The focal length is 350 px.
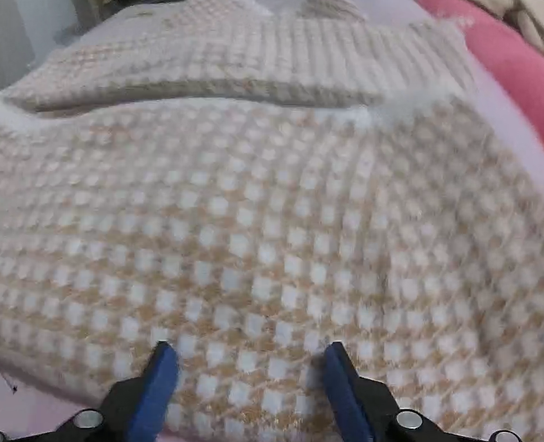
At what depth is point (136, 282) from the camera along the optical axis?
0.119m

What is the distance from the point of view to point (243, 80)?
0.635ft

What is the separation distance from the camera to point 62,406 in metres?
0.114

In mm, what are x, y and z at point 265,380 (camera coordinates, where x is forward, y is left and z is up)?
(104, 2, -52)

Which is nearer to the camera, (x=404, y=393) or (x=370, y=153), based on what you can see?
(x=404, y=393)

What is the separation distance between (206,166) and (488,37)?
1.414ft

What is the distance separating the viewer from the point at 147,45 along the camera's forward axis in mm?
280

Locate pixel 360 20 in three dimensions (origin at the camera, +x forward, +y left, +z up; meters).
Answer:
(0.313, -0.094, 0.214)

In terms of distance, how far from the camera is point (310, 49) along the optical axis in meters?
0.253

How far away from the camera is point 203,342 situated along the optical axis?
0.110 m

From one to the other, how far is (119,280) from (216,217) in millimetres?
45

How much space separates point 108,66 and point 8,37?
1.432m

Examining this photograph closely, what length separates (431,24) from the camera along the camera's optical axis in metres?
0.265

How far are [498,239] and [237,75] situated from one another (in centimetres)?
16.6

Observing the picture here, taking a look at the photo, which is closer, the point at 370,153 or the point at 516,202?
the point at 516,202

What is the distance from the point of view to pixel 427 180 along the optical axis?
16.0 centimetres

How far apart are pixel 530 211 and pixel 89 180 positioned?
8.24 inches

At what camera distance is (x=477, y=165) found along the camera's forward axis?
0.150 meters

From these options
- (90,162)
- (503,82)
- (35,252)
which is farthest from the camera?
(503,82)

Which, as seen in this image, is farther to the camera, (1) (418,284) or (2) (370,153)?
(2) (370,153)

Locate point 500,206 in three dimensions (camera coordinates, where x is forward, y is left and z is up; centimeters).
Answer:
(13.6, -10.6, 1.1)

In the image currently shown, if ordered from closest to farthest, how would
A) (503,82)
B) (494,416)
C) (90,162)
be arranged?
(494,416)
(90,162)
(503,82)

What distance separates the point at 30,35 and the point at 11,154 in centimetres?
148.7
